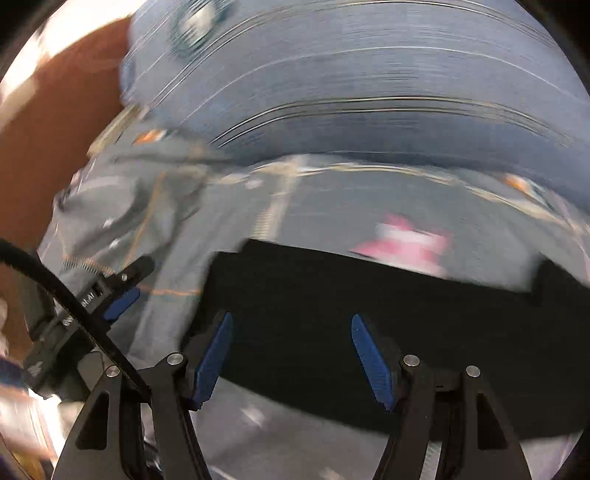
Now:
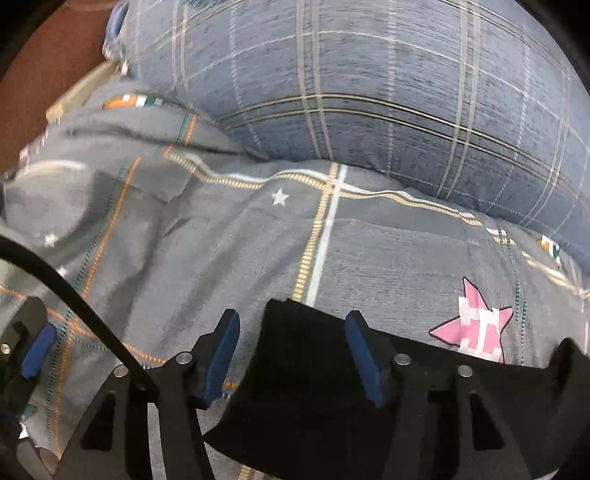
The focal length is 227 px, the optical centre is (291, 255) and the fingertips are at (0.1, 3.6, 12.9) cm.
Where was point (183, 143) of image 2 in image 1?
[193, 158]
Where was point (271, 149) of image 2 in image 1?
[252, 153]
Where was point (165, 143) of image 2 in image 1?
[181, 160]
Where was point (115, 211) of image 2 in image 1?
[151, 204]
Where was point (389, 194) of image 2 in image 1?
[334, 166]
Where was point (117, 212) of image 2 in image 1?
[152, 204]
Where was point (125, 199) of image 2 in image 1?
[158, 196]
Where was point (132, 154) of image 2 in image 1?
[159, 169]
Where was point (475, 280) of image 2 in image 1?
[409, 214]
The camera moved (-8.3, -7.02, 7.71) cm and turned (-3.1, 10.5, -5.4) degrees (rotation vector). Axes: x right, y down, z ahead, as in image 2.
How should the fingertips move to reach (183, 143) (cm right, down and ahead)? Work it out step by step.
In image 1: (193, 158)
Lens distortion: large, but it has little effect on this depth
Without the rotation = (193, 158) rotated by (3.1, -10.5, 5.4) degrees = (147, 120)
Shift in x = 147 - 183 = -36 px
Pixels from centre = 147 - 291 = -144 px
Depth = (focal length * move right - pixels from centre * move ahead) / shift = (227 * (-8.3) - (-144) * 7.71) / (-36) = (-1884.1 - (-1110.24)) / (-36) = -773.86 / (-36) = 21.5 cm
Right of the camera: about -12.3 cm
Down from the camera: about -12.8 cm
Offset = (right, down, depth) - fingertips = (-12.3, -12.8, 21.5) - (0.1, 3.6, 12.9) = (-12.4, -16.4, 8.6) cm
Between the fingers? no
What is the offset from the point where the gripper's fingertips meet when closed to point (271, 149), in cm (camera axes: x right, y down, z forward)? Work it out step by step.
In image 1: (252, 153)
Lens distortion: small
Without the rotation = (252, 153) rotated by (3.1, -10.5, 5.4) degrees = (217, 127)
Shift in x = 217 - 271 = -54 px
Pixels from centre = 217 - 291 = -74 px
Depth = (focal length * move right - pixels from centre * move ahead) / shift = (227 * (-8.3) - (-74) * 7.71) / (-54) = (-1884.1 - (-570.54)) / (-54) = -1313.56 / (-54) = 24.3 cm
Right of the camera: about -2.3 cm
Down from the camera: about -12.3 cm
Offset = (right, down, depth) - fingertips = (-2.3, -12.3, 24.3) - (0.1, 3.6, 12.9) = (-2.4, -15.9, 11.4) cm
Between the fingers? no
